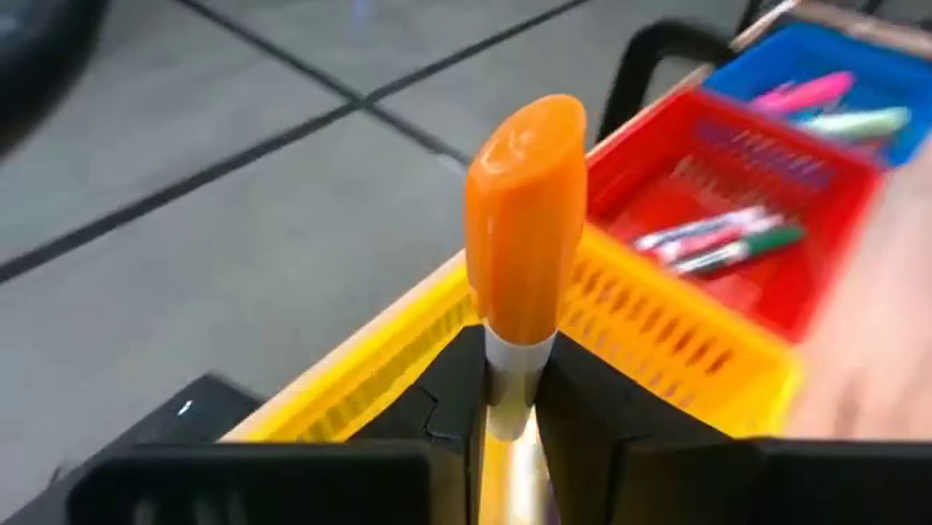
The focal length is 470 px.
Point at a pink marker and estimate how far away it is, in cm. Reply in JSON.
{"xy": [794, 96], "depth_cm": 32.5}
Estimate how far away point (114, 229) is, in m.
1.415
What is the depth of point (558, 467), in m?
0.085
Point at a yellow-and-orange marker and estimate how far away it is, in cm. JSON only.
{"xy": [526, 177], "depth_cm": 6.0}
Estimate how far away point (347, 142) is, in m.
1.773
